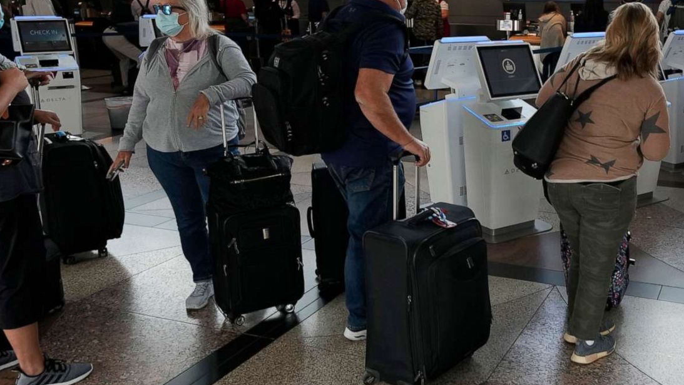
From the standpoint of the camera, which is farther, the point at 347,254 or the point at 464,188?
the point at 464,188

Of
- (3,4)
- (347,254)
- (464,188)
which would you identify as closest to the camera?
(347,254)

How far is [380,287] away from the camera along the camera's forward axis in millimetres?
2806

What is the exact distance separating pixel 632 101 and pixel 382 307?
45.5 inches

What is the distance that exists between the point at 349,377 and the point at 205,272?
3.42 ft

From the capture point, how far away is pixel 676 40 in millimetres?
5993

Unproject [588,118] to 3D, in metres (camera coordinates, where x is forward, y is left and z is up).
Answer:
(2.85, -0.90, 0.27)

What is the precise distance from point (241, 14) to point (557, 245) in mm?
10122

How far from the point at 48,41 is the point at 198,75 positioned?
16.3 feet

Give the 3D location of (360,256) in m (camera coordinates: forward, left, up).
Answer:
(3.15, -0.07, -0.26)

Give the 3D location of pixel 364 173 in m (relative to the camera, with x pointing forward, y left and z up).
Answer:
(3.01, -0.09, 0.07)

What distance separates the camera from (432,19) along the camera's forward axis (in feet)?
33.5

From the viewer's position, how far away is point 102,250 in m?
4.41

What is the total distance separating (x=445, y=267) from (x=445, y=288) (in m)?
0.08

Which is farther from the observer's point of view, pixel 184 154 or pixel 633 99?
pixel 184 154

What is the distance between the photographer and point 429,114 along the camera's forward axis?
451 centimetres

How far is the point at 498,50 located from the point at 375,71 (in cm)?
175

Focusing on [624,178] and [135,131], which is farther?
[135,131]

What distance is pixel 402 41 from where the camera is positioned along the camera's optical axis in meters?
2.84

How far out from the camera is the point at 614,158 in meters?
2.85

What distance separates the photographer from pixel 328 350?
323 cm

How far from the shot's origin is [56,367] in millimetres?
2979

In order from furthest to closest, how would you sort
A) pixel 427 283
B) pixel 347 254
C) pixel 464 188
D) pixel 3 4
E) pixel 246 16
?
pixel 246 16, pixel 3 4, pixel 464 188, pixel 347 254, pixel 427 283
